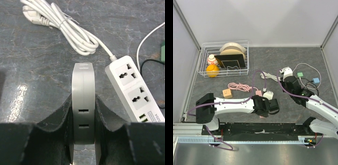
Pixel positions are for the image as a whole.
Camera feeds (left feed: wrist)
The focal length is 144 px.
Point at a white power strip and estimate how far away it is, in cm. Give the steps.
Pixel: (134, 88)
Endpoints: (120, 101), (147, 86)
Apparent span = √((147 - 120)² + (101 - 86)²) = 31 px
True span ≈ 5.6 cm
Distance = focal length · true span / apparent span = 144 · 5.6 / 31 = 26.0 cm
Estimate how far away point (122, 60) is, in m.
0.268
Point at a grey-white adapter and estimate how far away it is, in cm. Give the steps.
Pixel: (84, 88)
Endpoints: (71, 103), (94, 103)
Apparent span = 94 - 71 = 23 px
True span ≈ 1.6 cm
Distance = focal length · true span / apparent span = 144 · 1.6 / 23 = 10.0 cm
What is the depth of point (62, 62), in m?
0.286
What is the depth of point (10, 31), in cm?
28.3
